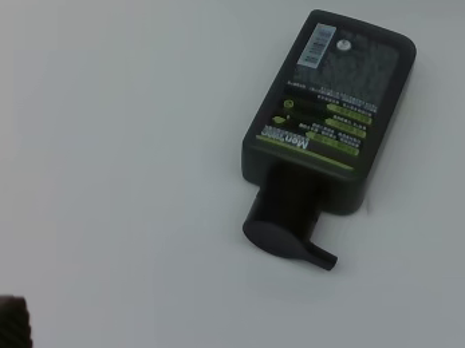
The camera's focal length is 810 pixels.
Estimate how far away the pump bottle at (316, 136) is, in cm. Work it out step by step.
Actual size ~ 6.5 cm
Endpoints: (256, 115), (377, 159)
Size in pixels = sqrt((377 - 256)**2 + (159 - 115)**2) = 129 px
Distance from the camera = focal length * actual size / size in pixels = 810 * 6.5 / 129 = 40.8 cm
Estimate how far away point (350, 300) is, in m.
0.395
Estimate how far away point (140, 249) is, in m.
0.408
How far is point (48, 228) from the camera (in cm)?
41.3
